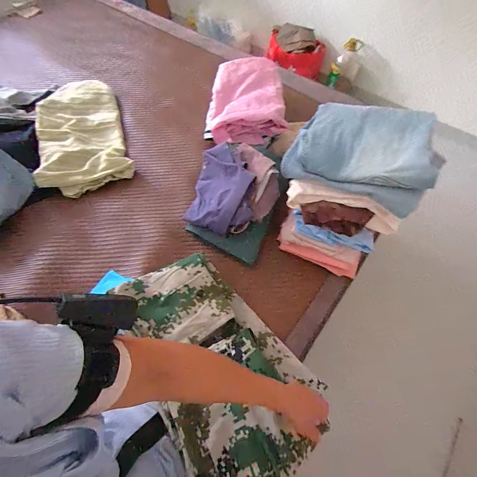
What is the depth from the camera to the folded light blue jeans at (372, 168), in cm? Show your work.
Edges: (298, 132), (436, 181)
Real span parallel to the image plane ≈ 27.3 cm
Span in the image = √((436 − 298)² + (181 − 132)²) = 146 px
Focal length ≈ 280 px
Distance = focal length × real span ÷ span in the image = 280 × 27.3 ÷ 146 = 52.4 cm
